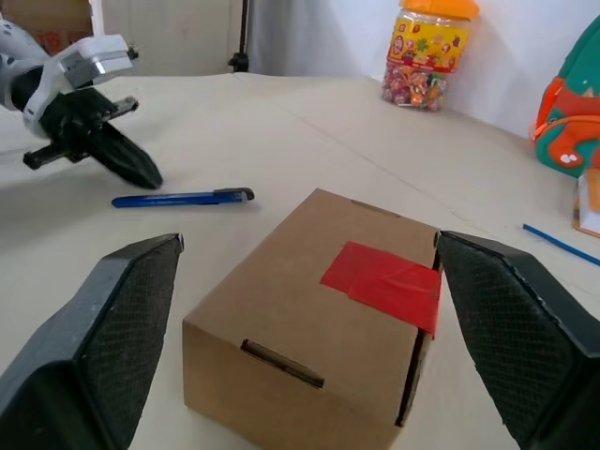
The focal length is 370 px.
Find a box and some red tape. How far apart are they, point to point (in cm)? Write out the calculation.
Box: at (296, 358), depth ≈ 14.6 cm
Red tape: at (378, 278), depth ≈ 20.2 cm
Difference in the image plane ≈ 5.1 cm
Depth difference = 20.2 - 14.6 = 5.6 cm
Straight-line distance = sqrt(difference in the image plane^2 + depth difference^2) = sqrt(5.1^2 + 5.6^2) = 7.6 cm
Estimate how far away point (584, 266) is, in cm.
36.1
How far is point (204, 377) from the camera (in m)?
0.17
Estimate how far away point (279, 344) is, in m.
0.15
